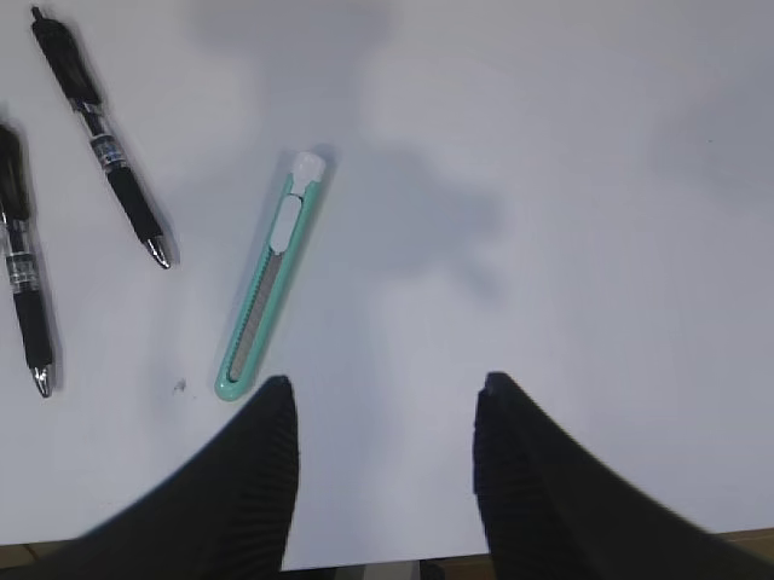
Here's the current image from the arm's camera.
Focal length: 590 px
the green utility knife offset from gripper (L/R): 6 cm to the left
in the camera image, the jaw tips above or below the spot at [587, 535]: above
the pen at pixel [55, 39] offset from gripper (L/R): 16 cm to the left
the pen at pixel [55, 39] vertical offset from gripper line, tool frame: 5 cm up
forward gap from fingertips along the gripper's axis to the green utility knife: 16 cm
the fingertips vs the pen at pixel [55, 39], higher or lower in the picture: lower
